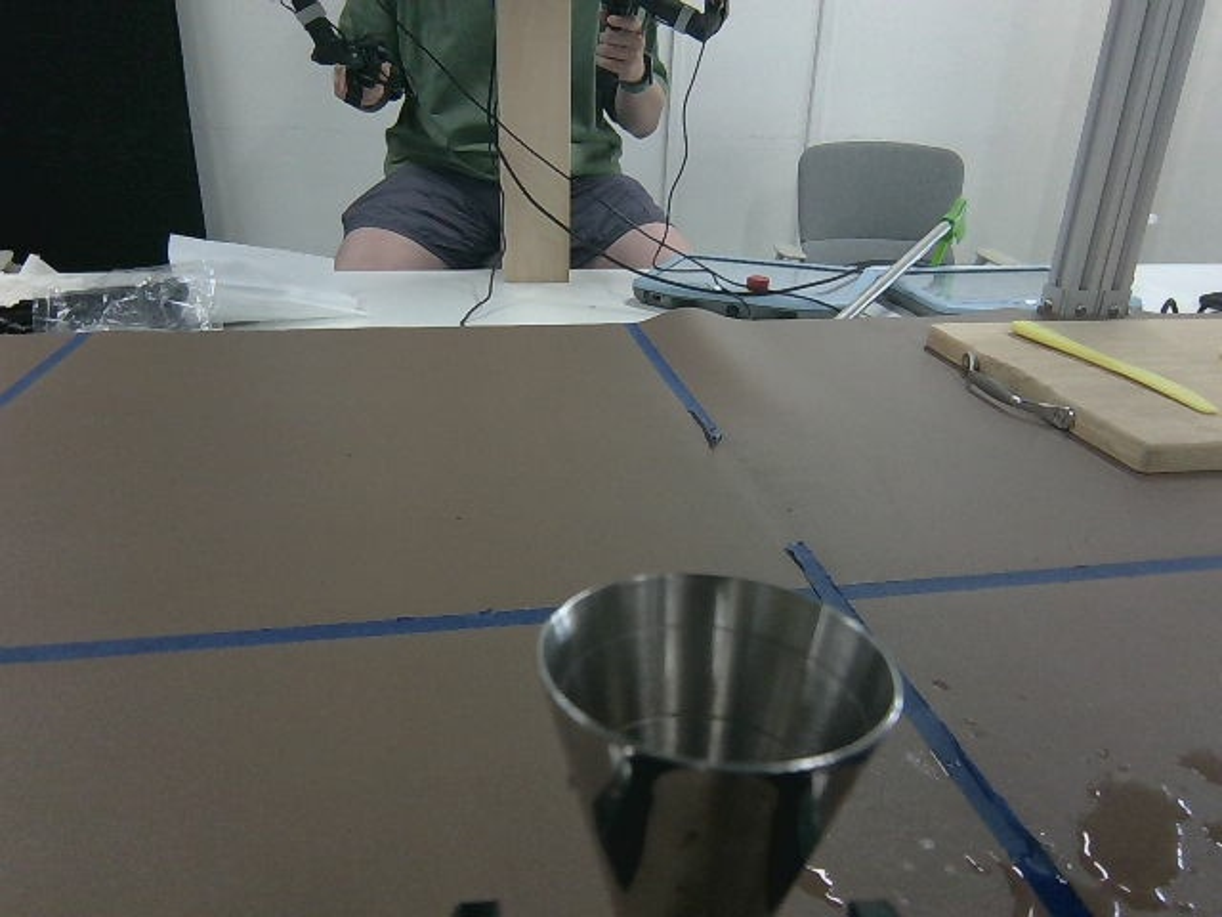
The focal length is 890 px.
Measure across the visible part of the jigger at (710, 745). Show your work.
Real span ≈ 5.7 cm
Edge pixels: (564, 745), (875, 745)
Span in pixels = 875 - 564 = 311 px
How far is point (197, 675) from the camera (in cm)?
29.7
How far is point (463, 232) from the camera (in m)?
1.51
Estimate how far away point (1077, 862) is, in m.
0.24
